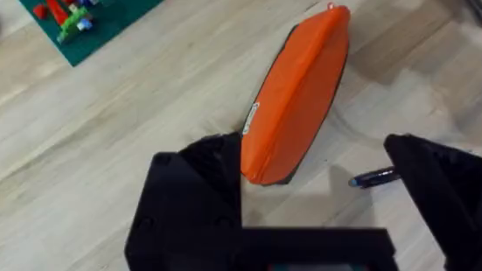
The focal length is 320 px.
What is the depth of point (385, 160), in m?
0.384
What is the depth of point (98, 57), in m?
0.437
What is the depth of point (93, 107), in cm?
41.6
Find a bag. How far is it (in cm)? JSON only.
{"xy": [300, 87], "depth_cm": 31.3}
